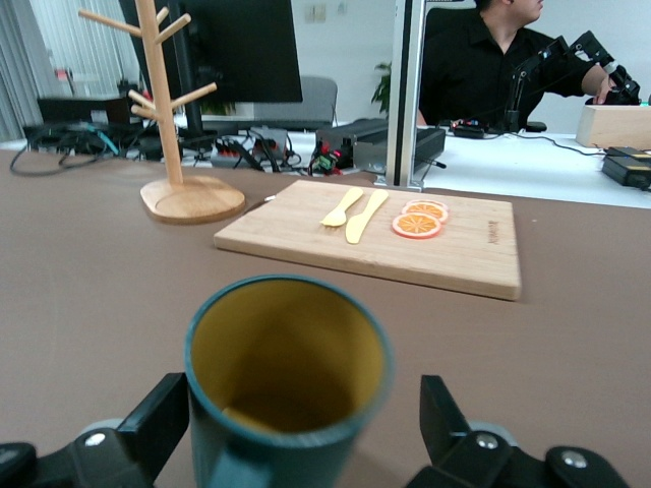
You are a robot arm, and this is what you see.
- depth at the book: not visible
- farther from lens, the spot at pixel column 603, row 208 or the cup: the spot at pixel column 603, row 208
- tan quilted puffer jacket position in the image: tan quilted puffer jacket not visible
